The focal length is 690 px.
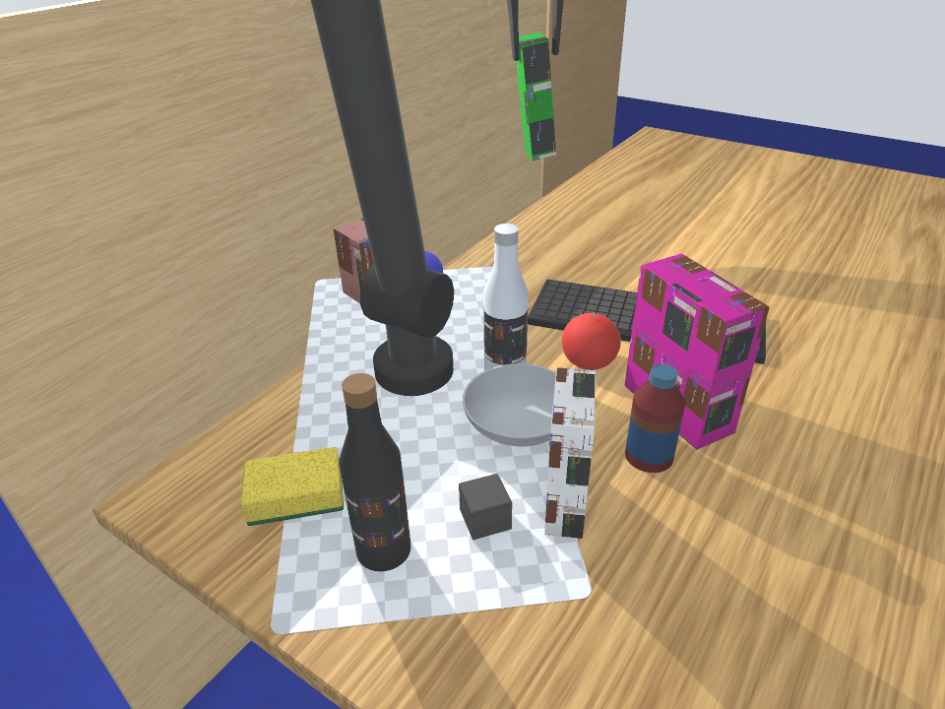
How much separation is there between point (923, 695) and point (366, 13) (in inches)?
31.77

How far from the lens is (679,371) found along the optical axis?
2.801 feet

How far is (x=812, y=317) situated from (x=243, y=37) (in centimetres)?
103.3

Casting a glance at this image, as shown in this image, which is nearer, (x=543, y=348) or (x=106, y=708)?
(x=543, y=348)

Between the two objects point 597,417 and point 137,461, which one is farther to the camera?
point 137,461

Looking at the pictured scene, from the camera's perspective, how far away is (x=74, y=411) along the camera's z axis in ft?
3.630

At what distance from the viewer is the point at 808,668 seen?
637 millimetres

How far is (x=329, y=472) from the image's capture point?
79.9cm

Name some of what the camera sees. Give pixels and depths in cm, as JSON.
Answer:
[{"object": "bottle", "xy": [656, 421], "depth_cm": 79.3}, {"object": "box", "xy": [696, 342], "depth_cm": 80.9}]

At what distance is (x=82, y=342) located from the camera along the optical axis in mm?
1080

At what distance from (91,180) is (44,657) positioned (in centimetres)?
127.3

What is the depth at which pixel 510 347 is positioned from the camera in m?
0.937

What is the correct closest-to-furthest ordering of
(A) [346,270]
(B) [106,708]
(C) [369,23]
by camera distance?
1. (C) [369,23]
2. (A) [346,270]
3. (B) [106,708]

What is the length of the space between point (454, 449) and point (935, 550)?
0.544 m

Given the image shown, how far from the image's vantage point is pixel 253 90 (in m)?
1.191

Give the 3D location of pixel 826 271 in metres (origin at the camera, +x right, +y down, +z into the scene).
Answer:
(0.626, -0.147, 1.223)

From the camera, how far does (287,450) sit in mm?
886

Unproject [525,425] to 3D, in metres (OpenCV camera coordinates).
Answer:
(0.069, 0.094, 0.906)
